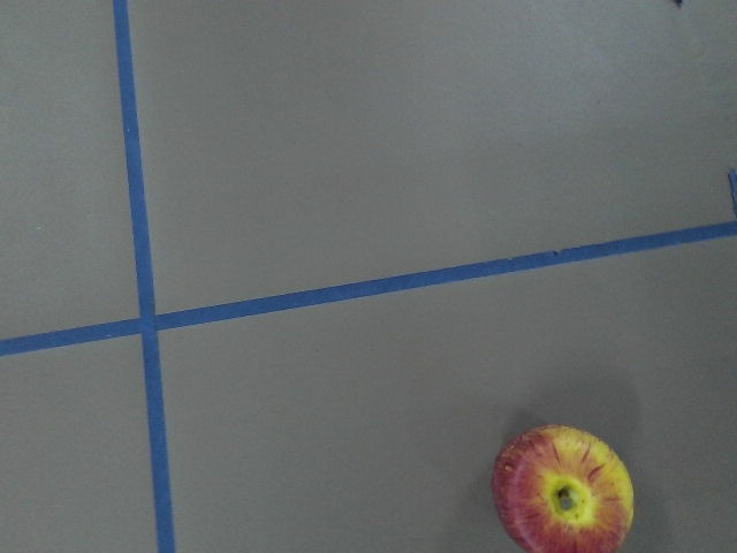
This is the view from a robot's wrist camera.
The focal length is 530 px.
[request] Give me the depth of the spot at (168, 515). (in inches) Digits only.
[reply] 12.5
[request] I want to know how far the spot at (111, 320) is from the camera. (in inches) Digits only.
[reply] 13.3
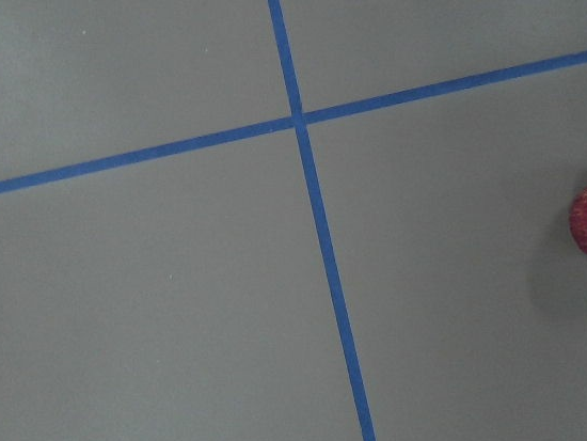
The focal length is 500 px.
[request] Give me the depth of the spot at (260, 132). (in inches) Digits only.
[reply] 16.3
[request] I want to know how far the spot at (411, 327) is from the camera. (in inches) Digits only.
[reply] 16.0
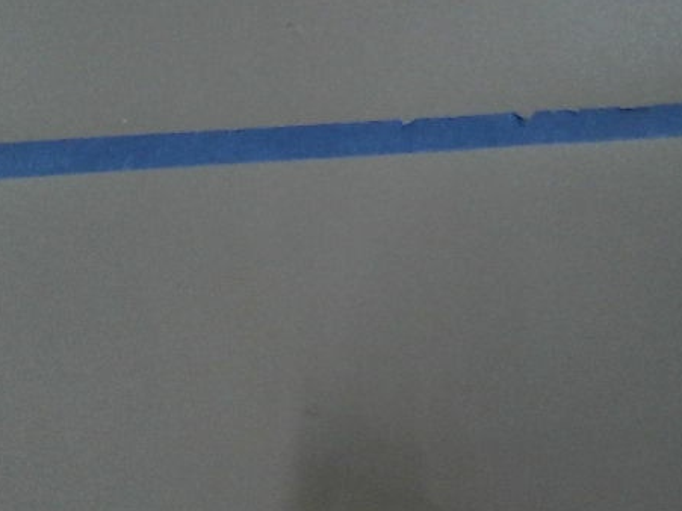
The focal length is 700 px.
[request] Give me the depth of the spot at (230, 129). (in inches) Digits only.
[reply] 7.6
[request] I want to know how far the spot at (519, 58) is from the camera. (in inches) Digits only.
[reply] 7.8
